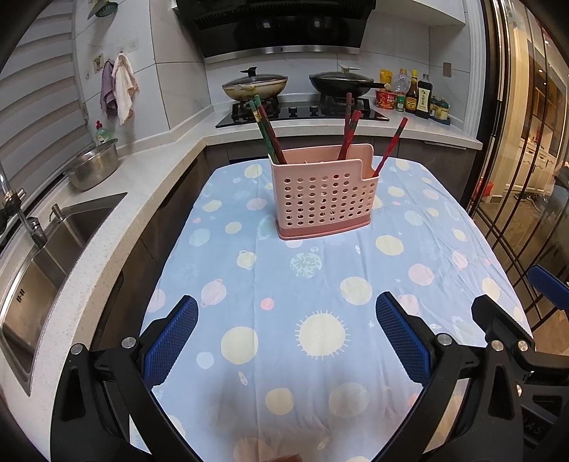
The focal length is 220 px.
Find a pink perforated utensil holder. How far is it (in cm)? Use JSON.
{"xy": [323, 194], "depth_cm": 34.4}
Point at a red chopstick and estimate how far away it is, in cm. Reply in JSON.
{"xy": [404, 122], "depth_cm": 30.5}
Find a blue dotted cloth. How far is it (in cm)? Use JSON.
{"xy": [287, 363], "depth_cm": 23.6}
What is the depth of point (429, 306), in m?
0.268
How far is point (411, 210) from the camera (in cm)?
43.8
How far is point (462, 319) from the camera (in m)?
0.237
